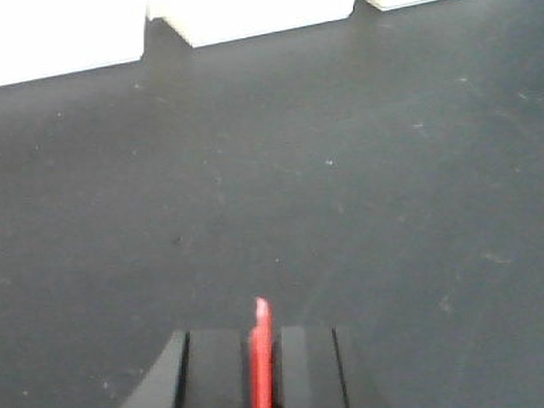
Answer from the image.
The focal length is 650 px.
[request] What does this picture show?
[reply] A gripper holds a slim red object above a dark, speckled surface, with white objects along the top edge.
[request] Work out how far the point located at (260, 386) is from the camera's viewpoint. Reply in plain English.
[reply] The point located at (260, 386) sits about 9.6 centimeters away.
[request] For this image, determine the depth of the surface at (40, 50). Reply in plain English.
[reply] Estimated at 34.1 centimeters.
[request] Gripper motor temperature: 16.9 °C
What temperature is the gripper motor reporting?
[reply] 16.9 °C
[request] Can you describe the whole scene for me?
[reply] The camera looks over a dark grey surface dotted with small pale specks and smudges. At the bottom, dark gripper fingers have a narrow red object between them. Bright white objects with straight edges are partly visible along the top.
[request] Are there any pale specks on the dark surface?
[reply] Yes, there are some small pale specks on it.
